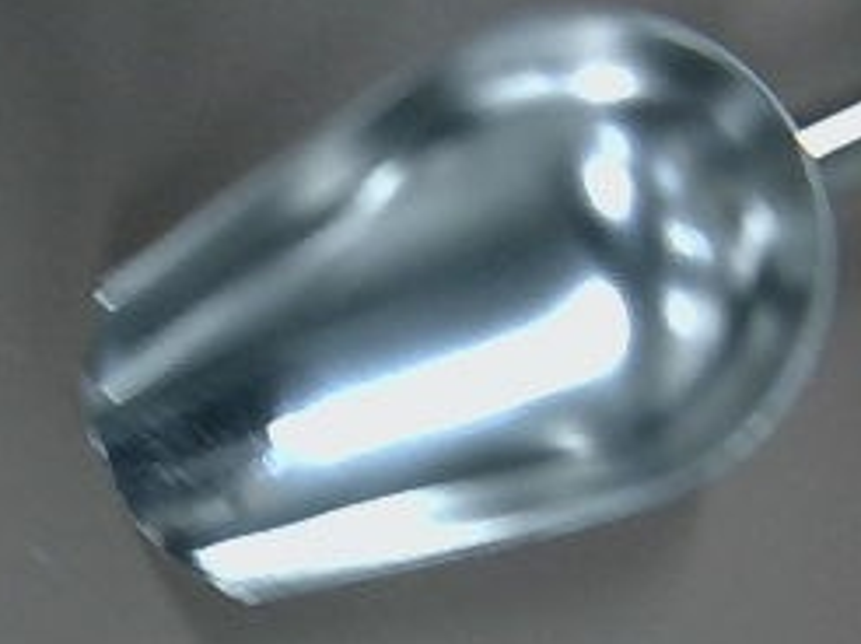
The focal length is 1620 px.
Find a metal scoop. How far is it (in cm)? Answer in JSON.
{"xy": [474, 351], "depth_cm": 32.4}
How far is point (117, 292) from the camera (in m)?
0.329
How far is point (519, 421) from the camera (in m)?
0.326
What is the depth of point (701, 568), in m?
0.361
